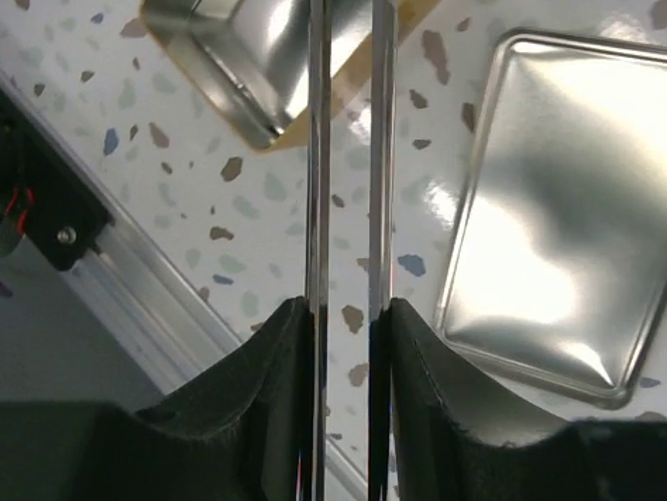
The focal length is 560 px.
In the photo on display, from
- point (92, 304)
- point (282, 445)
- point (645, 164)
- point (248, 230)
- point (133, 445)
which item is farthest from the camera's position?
point (92, 304)

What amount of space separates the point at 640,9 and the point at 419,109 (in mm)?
121

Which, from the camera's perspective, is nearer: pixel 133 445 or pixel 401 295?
pixel 133 445

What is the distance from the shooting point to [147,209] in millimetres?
410

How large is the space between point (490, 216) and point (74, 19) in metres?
0.317

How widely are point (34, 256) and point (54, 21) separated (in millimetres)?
185

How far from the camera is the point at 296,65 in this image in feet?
1.105

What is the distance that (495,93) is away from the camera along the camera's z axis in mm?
299

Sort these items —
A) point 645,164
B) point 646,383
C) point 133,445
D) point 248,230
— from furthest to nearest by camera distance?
point 248,230 > point 646,383 > point 645,164 > point 133,445

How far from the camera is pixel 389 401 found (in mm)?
120

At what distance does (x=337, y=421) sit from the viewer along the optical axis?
39.3cm

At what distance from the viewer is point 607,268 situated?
0.986 feet

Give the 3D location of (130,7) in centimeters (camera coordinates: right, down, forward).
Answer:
(-13.6, -16.3, 37.3)

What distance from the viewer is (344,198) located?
1.145 ft

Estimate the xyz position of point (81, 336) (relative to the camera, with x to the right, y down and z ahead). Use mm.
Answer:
(-208, 71, 464)

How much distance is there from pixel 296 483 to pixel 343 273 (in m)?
0.251

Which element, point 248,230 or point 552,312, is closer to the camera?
point 552,312

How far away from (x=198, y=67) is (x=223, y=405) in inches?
11.74

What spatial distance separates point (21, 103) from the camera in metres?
0.428

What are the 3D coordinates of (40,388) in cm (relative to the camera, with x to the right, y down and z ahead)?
(-26.1, 12.3, 50.0)

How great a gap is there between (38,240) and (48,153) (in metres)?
0.071

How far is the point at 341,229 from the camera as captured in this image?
35.5cm
